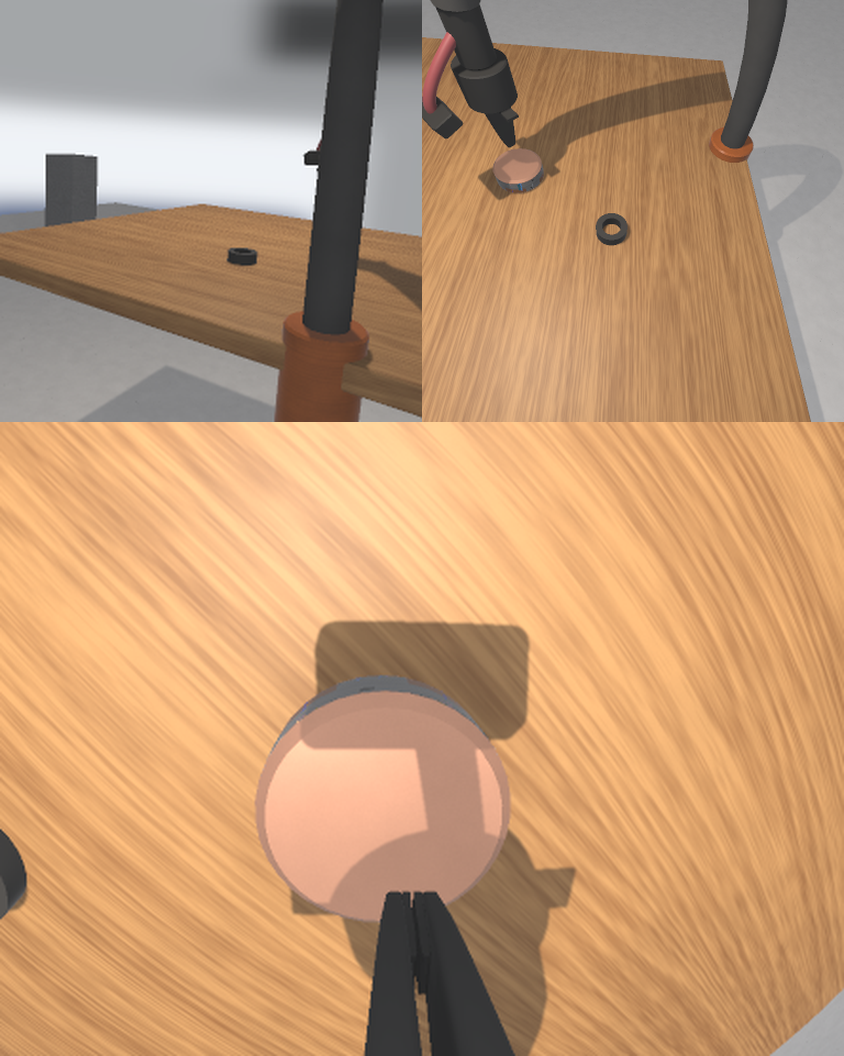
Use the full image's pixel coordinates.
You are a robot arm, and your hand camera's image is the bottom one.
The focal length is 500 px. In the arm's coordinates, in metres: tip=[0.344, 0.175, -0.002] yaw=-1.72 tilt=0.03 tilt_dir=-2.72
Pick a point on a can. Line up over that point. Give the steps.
Can: pixel (381, 797)
Going straight down, the gripper lands at: (399, 830)
Error right in the picture ≈ -0.006 m
Error up in the picture ≈ 0.012 m
Picture right, in the arm's axes = (cos(yaw), sin(yaw)) = (cos(-1.72), sin(-1.72)) = (-0.149, -0.989)
Picture up, in the arm's axes = (-sin(yaw), cos(yaw)) = (0.989, -0.149)
Move = error right · picture right + error up · picture up = -0.006 · (-0.149, -0.989) + 0.012 · (0.989, -0.149) = (0.013, 0.004) m
Goal = tip + move = (0.344, 0.175) + (0.013, 0.004) = (0.357, 0.179) m
Distance to move = √(0.013² + 0.004²) = 0.014 m
Lined up before the move (within 0.02 m)? 0.014 < 0.02, so yes
